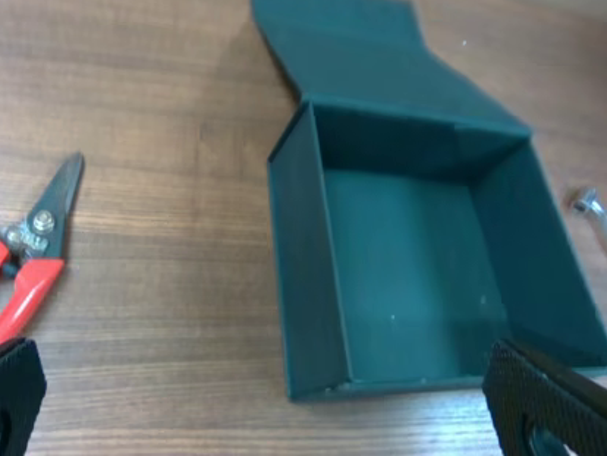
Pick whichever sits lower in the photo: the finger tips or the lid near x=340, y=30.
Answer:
The finger tips are lower in the photo.
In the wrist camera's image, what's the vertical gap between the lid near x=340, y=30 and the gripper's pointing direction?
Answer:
Approximately 0.3 inches up.
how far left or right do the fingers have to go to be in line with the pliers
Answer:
Roughly 5.8 inches left.
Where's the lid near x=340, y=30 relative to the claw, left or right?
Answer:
My answer: right.
